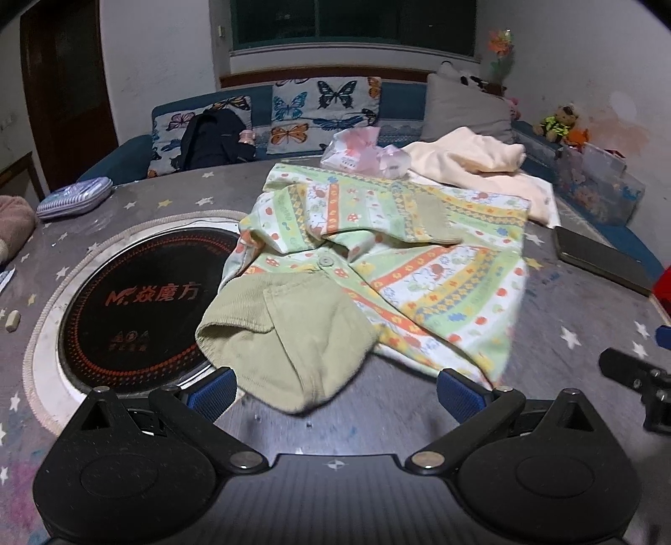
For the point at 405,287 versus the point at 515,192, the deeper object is the point at 515,192.
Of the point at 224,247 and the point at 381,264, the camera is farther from the point at 224,247.
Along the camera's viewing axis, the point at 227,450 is 63 millimeters out.
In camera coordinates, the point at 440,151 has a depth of 434 millimeters.
